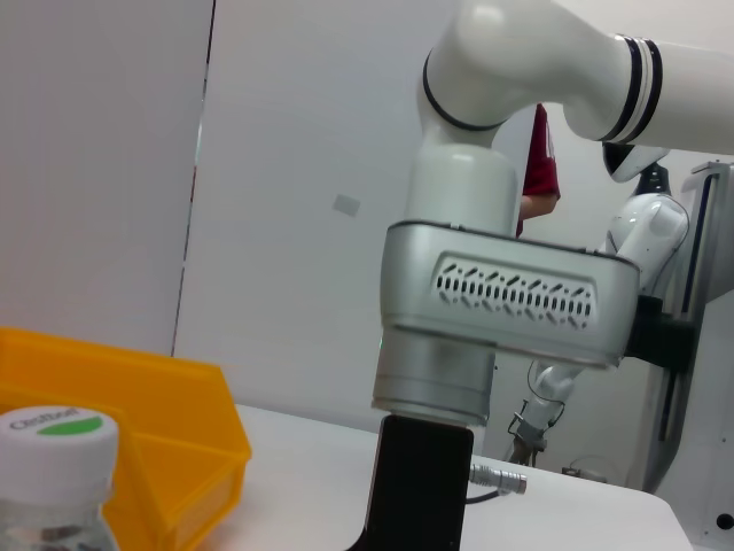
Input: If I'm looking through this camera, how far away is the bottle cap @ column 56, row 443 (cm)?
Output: 17.8cm
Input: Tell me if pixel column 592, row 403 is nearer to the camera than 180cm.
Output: No
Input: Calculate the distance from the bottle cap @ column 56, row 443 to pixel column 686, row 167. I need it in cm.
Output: 242.0cm
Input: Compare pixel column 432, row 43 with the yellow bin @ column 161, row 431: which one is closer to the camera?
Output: The yellow bin @ column 161, row 431
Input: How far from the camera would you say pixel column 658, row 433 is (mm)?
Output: 1915mm
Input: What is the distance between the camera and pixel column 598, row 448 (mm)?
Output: 2268mm
